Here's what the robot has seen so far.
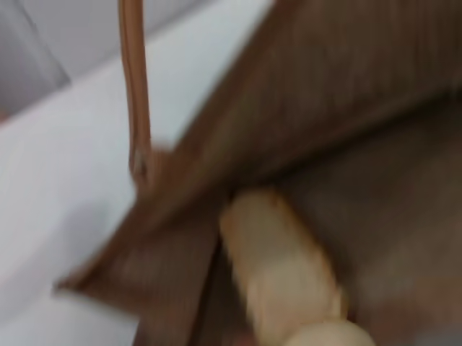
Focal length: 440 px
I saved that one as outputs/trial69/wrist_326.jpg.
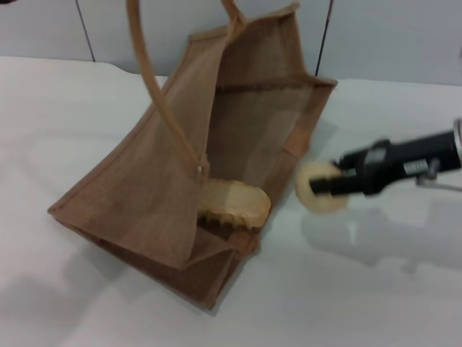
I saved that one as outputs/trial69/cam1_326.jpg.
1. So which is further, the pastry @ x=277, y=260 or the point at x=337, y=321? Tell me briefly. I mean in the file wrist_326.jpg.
The pastry @ x=277, y=260 is deeper.
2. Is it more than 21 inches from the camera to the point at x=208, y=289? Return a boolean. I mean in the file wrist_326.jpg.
false
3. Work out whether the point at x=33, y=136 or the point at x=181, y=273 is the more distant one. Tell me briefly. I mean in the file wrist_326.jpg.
That's the point at x=33, y=136.
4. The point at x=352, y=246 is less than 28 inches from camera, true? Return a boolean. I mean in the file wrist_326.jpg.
true
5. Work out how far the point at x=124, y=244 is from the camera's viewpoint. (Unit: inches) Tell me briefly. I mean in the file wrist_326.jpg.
I'd say 12.1 inches.
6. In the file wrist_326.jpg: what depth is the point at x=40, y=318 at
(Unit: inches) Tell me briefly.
I'd say 16.1 inches.
